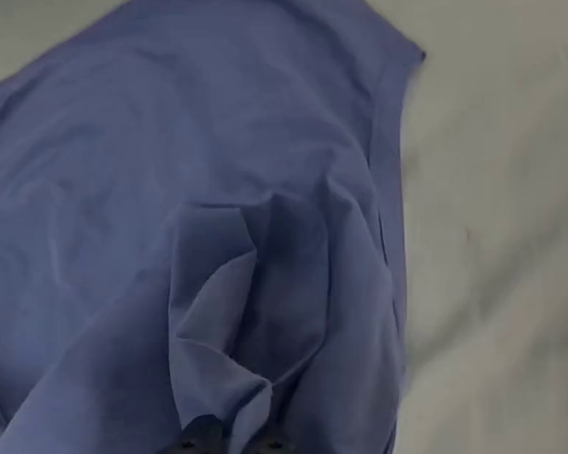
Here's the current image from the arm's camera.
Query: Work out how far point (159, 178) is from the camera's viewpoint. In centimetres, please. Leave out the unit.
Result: 24.7
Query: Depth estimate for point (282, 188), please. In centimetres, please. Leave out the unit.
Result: 21.2
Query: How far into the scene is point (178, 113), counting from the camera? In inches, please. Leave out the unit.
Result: 10.7
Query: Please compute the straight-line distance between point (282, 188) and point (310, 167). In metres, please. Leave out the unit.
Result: 0.019
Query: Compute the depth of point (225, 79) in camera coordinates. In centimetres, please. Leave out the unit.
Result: 27.5
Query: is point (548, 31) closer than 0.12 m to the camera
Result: No.
